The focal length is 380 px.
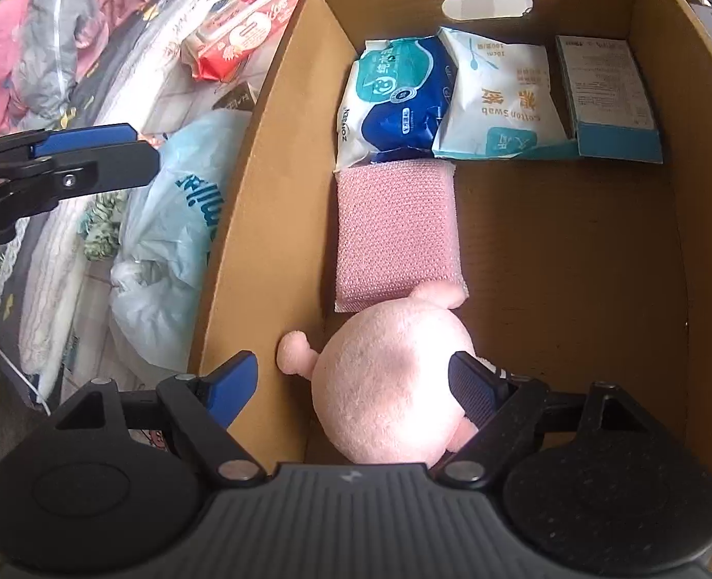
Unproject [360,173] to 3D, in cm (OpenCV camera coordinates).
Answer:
(0.3, -8.3, 26.9)

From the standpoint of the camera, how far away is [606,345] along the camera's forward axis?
0.209 metres

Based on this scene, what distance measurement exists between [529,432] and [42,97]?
115.5cm

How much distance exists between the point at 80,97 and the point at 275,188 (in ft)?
2.676

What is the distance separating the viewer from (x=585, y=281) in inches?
8.83

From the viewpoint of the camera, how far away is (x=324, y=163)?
28.0cm

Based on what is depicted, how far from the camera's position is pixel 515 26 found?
0.840 ft

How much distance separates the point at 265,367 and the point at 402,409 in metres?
0.096

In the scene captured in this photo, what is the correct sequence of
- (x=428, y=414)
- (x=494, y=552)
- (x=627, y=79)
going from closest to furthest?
(x=494, y=552), (x=428, y=414), (x=627, y=79)

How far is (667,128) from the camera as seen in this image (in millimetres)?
196

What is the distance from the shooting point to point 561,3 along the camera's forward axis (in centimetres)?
21.8

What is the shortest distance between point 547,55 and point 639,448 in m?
0.313

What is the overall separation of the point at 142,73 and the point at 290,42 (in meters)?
0.425

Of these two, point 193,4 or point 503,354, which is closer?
point 503,354

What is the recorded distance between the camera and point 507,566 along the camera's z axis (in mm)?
37

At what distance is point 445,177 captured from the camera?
25.5 centimetres

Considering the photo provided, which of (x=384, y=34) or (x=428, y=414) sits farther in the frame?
(x=384, y=34)

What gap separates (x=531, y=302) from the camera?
23.7 centimetres

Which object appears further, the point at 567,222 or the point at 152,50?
the point at 152,50

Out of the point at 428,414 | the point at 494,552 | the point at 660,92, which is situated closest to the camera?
the point at 494,552

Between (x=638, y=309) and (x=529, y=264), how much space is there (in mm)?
85

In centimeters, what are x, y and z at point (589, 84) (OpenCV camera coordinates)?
(18.7, -16.0, 23.2)

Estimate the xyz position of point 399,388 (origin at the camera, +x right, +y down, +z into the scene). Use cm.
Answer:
(1.9, 4.3, 16.5)
